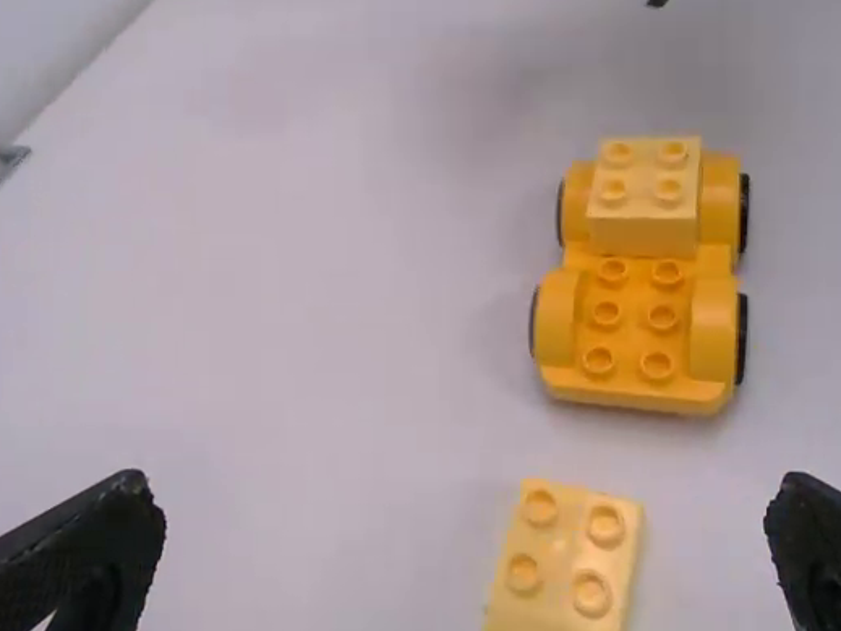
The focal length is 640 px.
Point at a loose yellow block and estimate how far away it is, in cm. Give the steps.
Position in the image: (559, 571)
Endpoints: (498, 567), (631, 588)
Span in pixels = √((631 - 498)² + (588 - 567)²) = 135 px
Actual span ≈ 3.1 cm
Depth = focal length × actual span / span in pixels = 640 × 3.1 / 135 = 14.7 cm
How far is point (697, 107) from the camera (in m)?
0.263
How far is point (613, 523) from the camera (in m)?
0.156
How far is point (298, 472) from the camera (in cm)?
21.2
